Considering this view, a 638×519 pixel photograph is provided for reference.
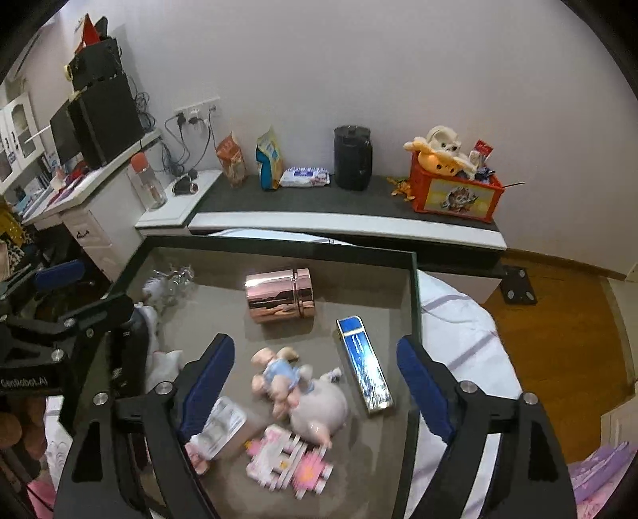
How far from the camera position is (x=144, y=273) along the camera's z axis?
0.23 metres

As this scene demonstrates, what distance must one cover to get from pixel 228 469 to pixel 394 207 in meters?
0.84

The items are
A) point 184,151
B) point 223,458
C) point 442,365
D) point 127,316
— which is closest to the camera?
point 442,365

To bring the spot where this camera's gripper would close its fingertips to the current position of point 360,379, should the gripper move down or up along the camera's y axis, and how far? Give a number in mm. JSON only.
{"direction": "down", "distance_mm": 39}

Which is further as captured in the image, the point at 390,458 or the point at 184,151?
the point at 184,151

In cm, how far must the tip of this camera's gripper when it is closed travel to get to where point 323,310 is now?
8.9

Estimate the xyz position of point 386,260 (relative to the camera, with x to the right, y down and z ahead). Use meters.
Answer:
(0.058, -0.011, 0.193)

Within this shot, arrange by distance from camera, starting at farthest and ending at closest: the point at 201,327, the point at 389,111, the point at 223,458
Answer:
the point at 389,111
the point at 201,327
the point at 223,458

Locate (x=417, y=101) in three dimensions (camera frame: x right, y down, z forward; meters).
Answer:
(0.370, -0.616, 0.667)

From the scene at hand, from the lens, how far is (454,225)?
72.8 cm

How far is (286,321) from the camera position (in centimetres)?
21.3

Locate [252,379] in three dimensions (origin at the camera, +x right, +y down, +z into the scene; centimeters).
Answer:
(-5.0, 8.6, 18.2)

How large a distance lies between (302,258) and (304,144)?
843mm

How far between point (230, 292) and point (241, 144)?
908mm

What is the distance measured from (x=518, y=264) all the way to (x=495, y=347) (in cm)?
136.1

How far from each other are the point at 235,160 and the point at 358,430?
0.99m

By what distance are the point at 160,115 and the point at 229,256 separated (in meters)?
1.11

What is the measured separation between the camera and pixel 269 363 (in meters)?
0.16

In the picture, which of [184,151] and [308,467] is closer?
[308,467]

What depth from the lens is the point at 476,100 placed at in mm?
586

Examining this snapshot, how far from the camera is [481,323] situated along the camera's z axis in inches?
7.71

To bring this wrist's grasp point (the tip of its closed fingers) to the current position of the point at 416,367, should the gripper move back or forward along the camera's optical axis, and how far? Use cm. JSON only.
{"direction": "back", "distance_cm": 4.1}

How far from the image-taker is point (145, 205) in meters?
0.87

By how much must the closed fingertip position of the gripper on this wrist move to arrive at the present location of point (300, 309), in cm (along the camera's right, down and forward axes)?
(-1.2, -0.9, 6.2)

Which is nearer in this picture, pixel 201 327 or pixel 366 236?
pixel 201 327

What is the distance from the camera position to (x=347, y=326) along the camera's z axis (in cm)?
18.9

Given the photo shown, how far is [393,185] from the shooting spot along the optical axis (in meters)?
0.89
